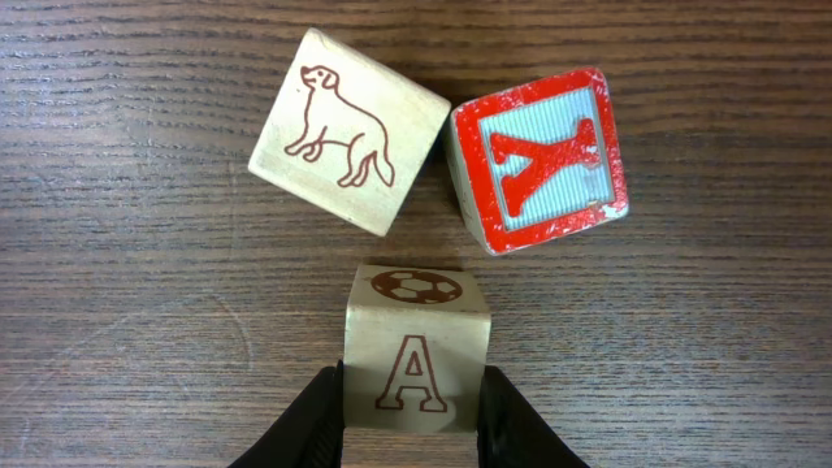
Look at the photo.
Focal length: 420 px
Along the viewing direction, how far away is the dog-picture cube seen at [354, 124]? About 7.9 centimeters from the camera.
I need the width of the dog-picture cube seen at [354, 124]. 2.9 centimeters wide.
